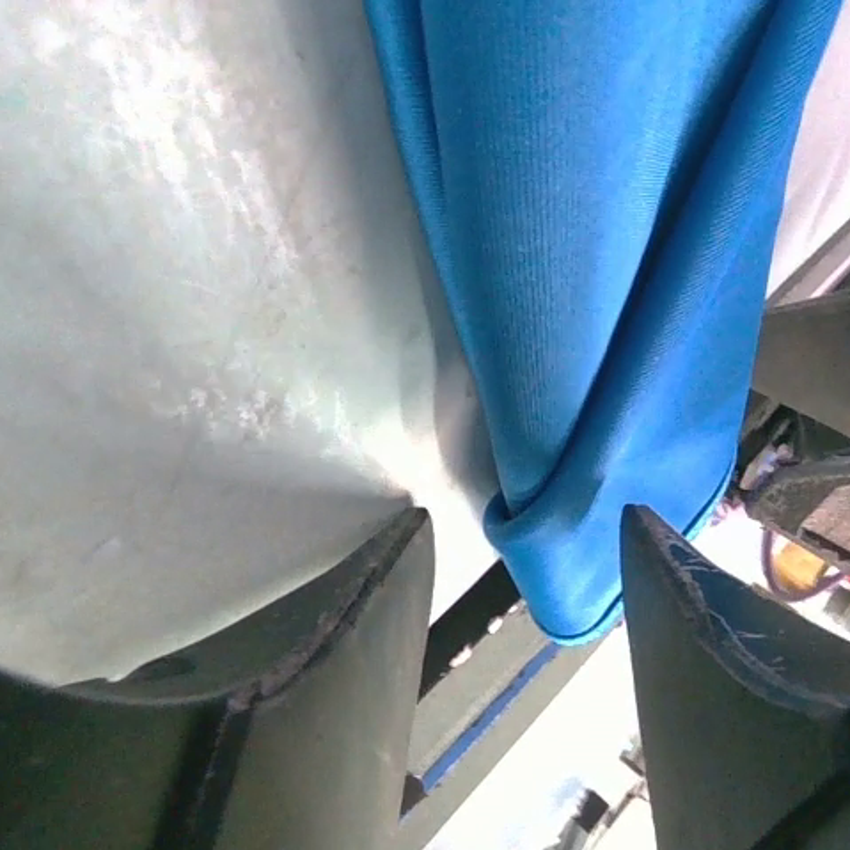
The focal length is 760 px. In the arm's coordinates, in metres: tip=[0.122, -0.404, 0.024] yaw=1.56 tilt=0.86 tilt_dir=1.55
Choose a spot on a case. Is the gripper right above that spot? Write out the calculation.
Case: at (600, 267)
Going straight down, the gripper lands at: (514, 519)
Gap right in the picture ≈ 0.012 m
Gap up in the picture ≈ 0.058 m
Picture right, in the arm's axes = (cos(yaw), sin(yaw)) = (cos(1.56), sin(1.56)) = (0.011, 1.000)
Picture up, in the arm's axes = (-sin(yaw), cos(yaw)) = (-1.000, 0.011)
Move = gap right × picture right + gap up × picture up = 0.012 × (0.011, 1.000) + 0.058 × (-1.000, 0.011) = (-0.058, 0.013) m
Goal = tip + move = (0.122, -0.404) + (-0.058, 0.013) = (0.064, -0.391) m
Distance to move = √((-0.058)² + 0.013²) = 0.059 m
Lined up (within 0.02 m)? 0.059 ≥ 0.02, so no
